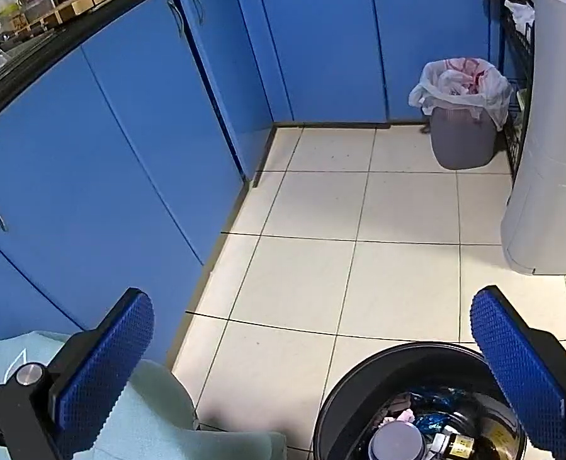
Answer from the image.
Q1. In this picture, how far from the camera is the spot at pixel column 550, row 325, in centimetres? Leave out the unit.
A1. 77

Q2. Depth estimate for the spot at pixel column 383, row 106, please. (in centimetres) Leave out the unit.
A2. 134

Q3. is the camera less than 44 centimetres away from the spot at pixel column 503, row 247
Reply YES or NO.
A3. NO.

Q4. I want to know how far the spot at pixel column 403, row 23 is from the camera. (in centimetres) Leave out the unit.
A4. 107

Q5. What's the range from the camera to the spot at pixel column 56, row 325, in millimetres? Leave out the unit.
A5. 622

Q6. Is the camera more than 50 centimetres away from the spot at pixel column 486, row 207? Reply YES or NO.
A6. YES.

